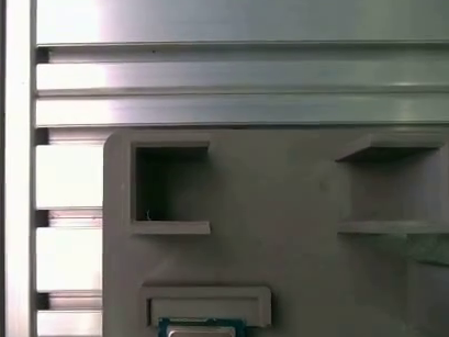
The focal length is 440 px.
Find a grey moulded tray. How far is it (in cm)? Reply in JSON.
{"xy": [396, 173], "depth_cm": 19.5}
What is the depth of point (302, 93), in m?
0.21
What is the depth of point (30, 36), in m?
0.21
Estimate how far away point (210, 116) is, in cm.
21.0
